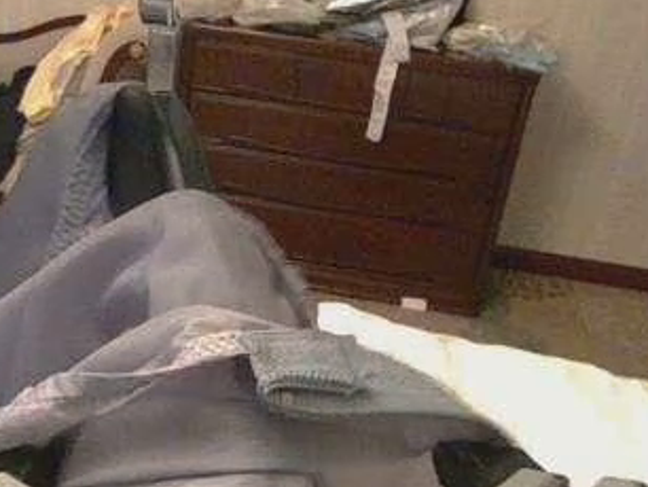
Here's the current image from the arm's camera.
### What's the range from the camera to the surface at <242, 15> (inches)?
Approximately 111.9 inches.

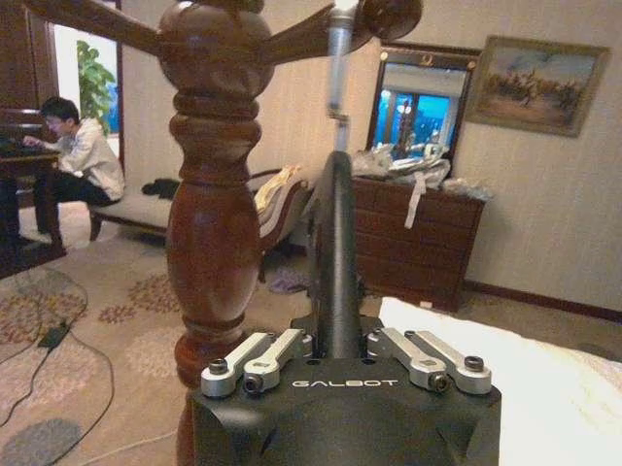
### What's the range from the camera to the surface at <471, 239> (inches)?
Approximately 109.9 inches.

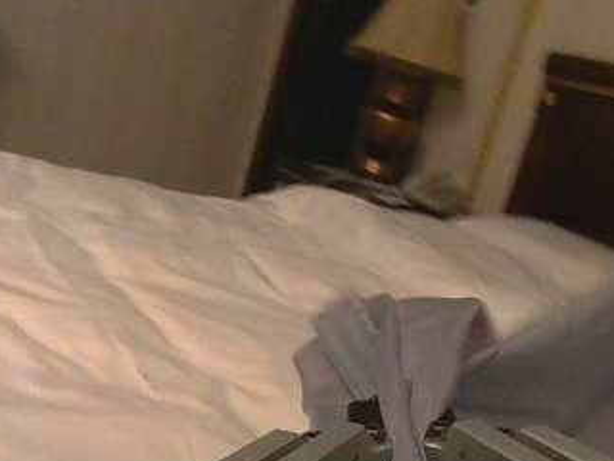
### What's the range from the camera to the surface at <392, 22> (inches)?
Approximately 103.4 inches.

